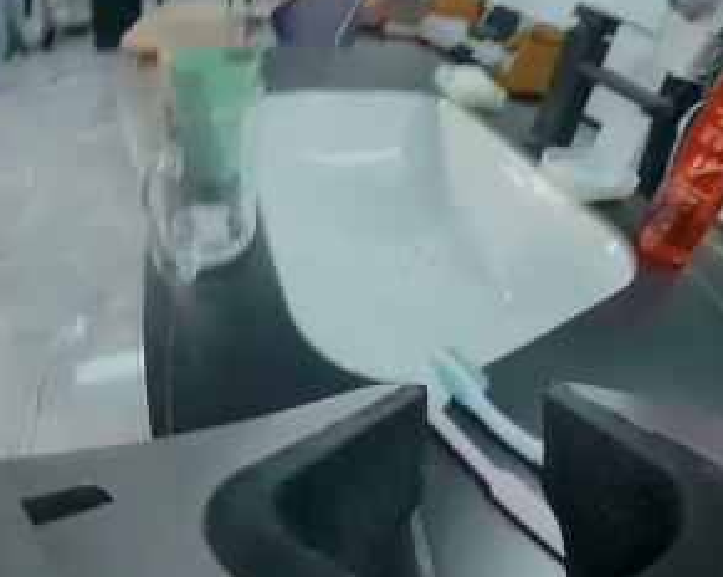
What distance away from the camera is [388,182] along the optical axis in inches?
19.67

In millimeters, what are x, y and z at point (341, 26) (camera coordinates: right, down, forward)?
(-104, -758, 970)

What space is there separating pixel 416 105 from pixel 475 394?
0.473 metres

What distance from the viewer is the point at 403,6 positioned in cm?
331.1

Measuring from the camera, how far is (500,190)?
419mm

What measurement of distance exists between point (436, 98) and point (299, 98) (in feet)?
0.673

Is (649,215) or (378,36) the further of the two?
(378,36)

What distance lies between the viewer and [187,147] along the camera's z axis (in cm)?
18.8

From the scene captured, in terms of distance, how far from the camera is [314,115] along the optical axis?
0.494 metres

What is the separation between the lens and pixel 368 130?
523 millimetres

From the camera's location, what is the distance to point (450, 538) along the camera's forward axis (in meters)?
0.147

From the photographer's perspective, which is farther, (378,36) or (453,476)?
(378,36)

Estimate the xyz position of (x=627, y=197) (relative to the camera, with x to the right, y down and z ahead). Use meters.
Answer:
(0.291, -0.092, 0.337)

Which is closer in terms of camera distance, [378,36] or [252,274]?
[252,274]

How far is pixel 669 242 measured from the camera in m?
0.254

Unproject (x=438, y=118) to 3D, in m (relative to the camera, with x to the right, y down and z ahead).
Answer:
(0.106, -0.254, 0.518)

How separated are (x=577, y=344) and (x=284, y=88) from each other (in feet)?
1.554

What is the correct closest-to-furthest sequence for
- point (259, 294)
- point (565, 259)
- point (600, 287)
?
1. point (259, 294)
2. point (600, 287)
3. point (565, 259)

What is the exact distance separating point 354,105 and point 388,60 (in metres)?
0.169

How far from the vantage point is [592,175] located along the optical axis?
316 millimetres

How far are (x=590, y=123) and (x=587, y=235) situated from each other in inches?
113.72

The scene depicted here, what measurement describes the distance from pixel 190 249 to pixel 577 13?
42.7cm

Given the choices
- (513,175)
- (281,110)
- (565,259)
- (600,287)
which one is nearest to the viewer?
(600,287)
